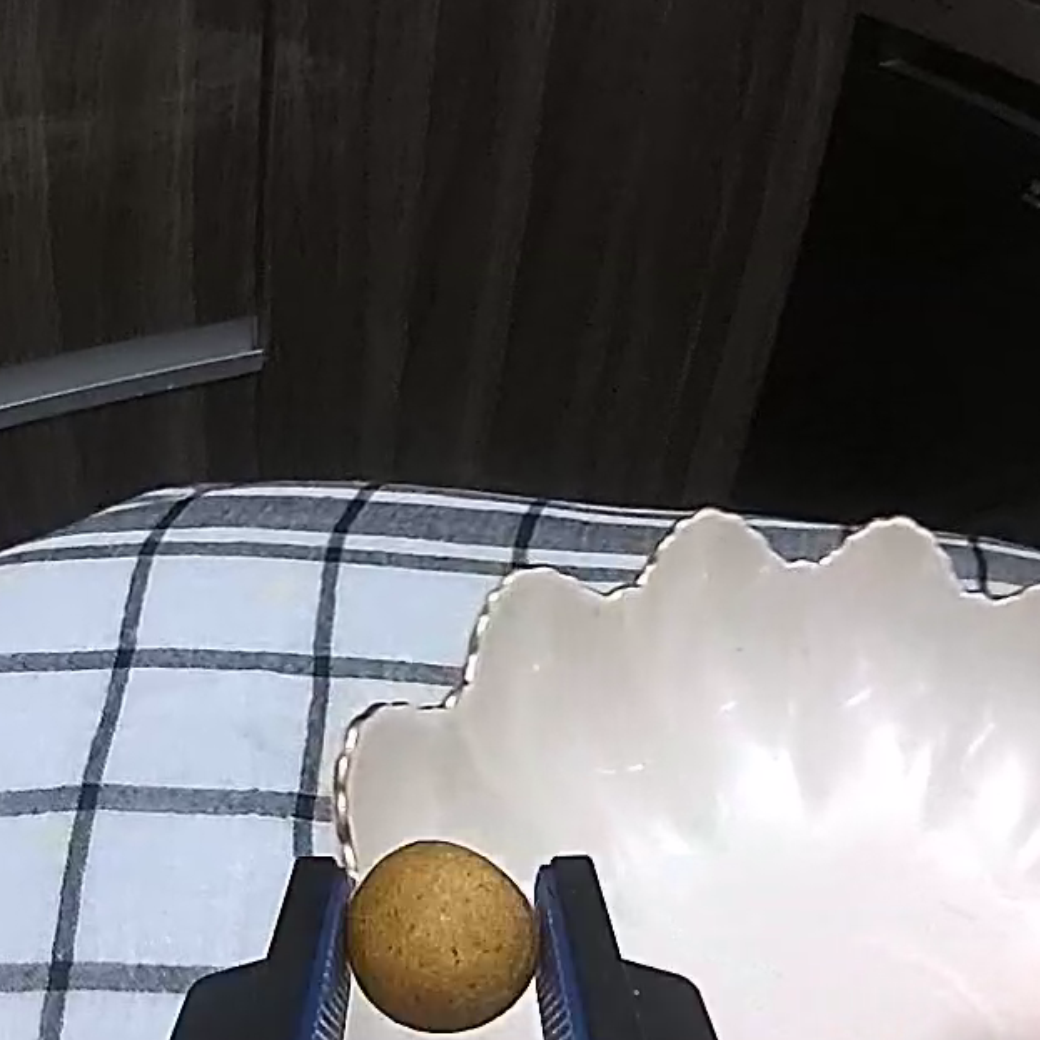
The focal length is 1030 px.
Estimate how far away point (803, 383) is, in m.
0.739
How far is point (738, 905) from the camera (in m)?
0.256
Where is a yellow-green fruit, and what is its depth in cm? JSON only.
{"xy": [438, 918], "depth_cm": 10.9}
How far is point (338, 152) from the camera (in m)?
0.530
